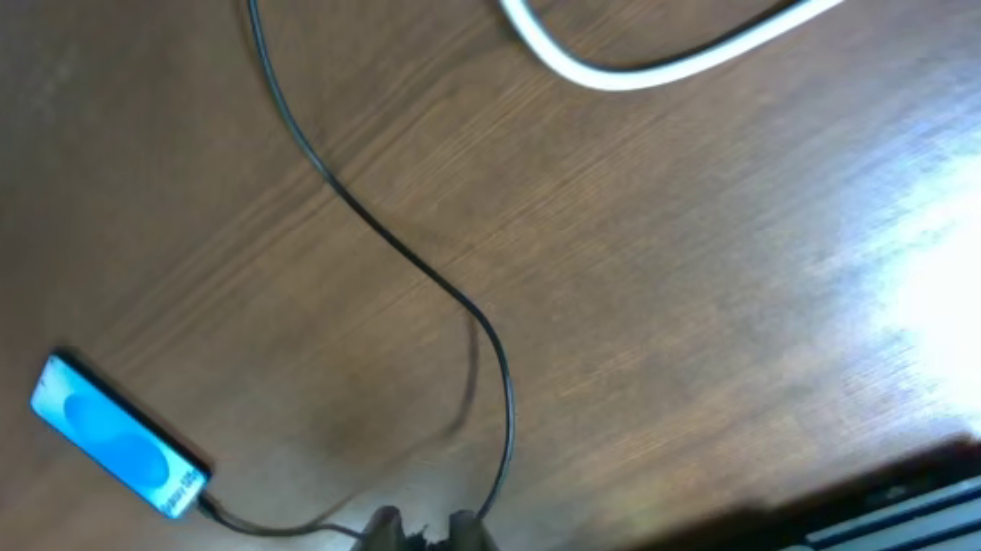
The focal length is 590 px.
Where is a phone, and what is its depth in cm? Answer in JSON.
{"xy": [74, 402], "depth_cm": 46.9}
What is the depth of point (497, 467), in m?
0.397
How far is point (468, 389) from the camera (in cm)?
37.8
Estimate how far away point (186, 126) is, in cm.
35.8
